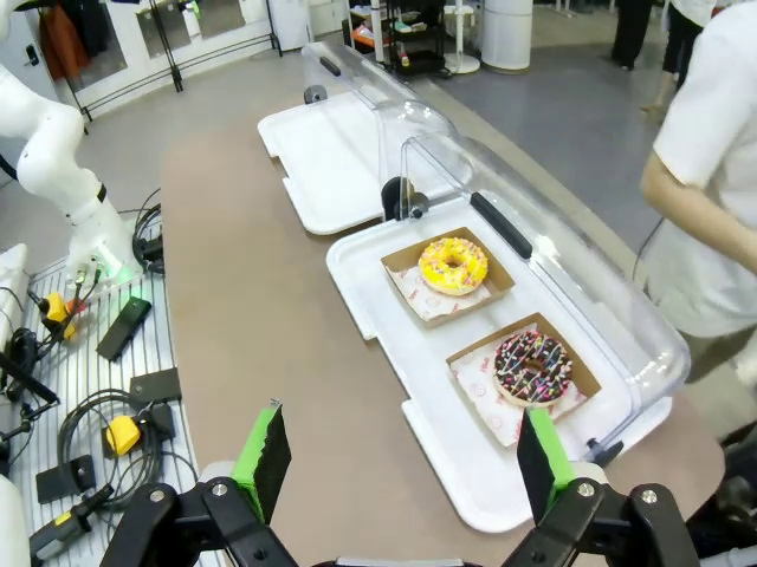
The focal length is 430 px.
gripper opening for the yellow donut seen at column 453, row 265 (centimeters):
9.3
